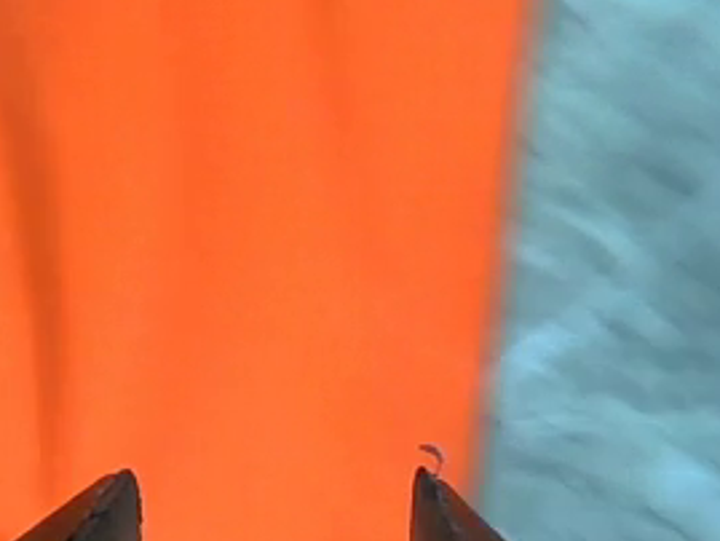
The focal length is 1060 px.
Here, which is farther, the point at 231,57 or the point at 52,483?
the point at 52,483

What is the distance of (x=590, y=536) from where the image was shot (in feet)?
0.83

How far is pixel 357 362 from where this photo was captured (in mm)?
245

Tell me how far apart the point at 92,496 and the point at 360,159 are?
0.387 feet

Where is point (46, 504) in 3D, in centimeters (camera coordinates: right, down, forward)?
(-8.2, 6.2, 26.8)

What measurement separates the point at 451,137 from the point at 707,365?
0.08 metres

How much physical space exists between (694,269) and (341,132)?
0.266 feet

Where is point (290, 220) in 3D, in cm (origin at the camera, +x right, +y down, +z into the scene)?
(-1.6, -1.1, 23.7)

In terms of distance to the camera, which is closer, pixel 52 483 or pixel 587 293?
pixel 587 293

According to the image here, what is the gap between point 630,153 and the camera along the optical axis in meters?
0.22

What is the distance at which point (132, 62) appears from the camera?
233 millimetres

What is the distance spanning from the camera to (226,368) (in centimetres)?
25.0

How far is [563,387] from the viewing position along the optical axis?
242mm

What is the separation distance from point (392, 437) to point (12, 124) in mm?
114

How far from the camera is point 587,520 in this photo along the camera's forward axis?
251 millimetres

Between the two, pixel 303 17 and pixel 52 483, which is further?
pixel 52 483

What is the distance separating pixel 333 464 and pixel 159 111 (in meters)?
0.09

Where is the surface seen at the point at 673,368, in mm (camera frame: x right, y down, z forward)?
(69, 22, 237)

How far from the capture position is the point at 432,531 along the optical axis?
12.2cm

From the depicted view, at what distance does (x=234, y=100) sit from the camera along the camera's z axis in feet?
0.76

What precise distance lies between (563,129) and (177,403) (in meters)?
0.11
